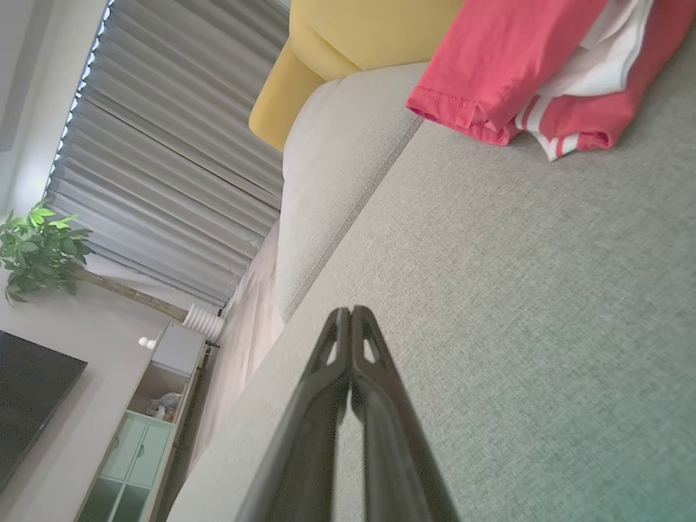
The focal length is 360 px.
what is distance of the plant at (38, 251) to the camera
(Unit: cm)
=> around 278.6 centimeters
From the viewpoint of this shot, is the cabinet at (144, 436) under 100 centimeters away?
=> nope
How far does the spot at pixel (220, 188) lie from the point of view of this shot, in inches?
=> around 144.0 inches
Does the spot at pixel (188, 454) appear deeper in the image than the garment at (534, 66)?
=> yep
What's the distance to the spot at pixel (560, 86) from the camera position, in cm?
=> around 17.4 centimeters
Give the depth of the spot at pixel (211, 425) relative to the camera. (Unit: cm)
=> around 212.7 centimeters
